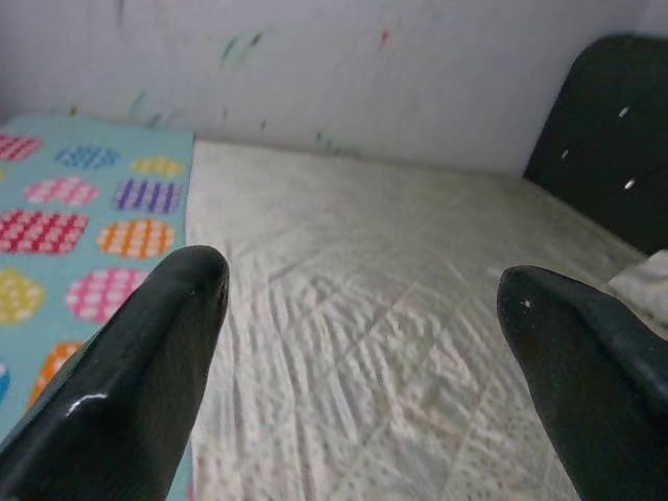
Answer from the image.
What depth does the camera see the surface at column 37, row 198 at?
(1) 0.465 meters (2) 0.766 meters
(2) 0.766 meters
What's the depth of the surface at column 124, row 38 in this frame?
(1) 2.153 meters (2) 4.268 meters (3) 0.548 meters (4) 1.086 meters
(4) 1.086 meters
If I'm looking through this camera, how far away is the surface at column 265, row 19?
(1) 1.155 meters (2) 0.588 meters (3) 2.269 meters
(1) 1.155 meters
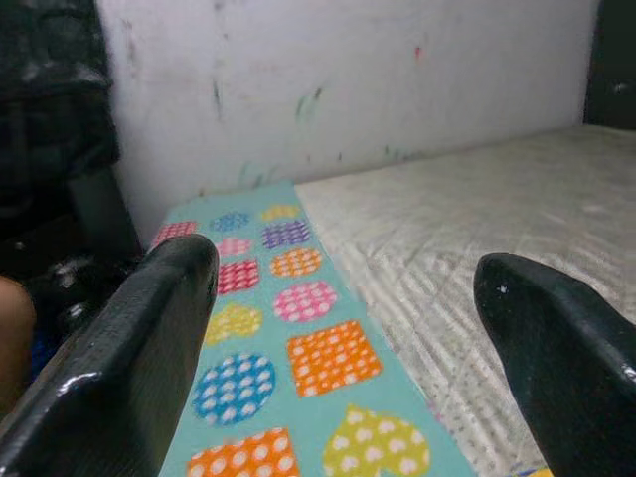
What depth does the camera see the surface at column 328, row 434 at?
(1) 0.868 meters (2) 0.505 meters (3) 1.490 meters
(2) 0.505 meters
What's the depth of the surface at column 483, row 317 in this frame?
(1) 0.058 meters (2) 0.034 meters (3) 0.165 meters (4) 0.098 meters
(4) 0.098 meters
If I'm looking through this camera, how far away is the surface at column 603, row 250?
(1) 0.430 meters (2) 0.788 meters (3) 0.235 meters
(2) 0.788 meters
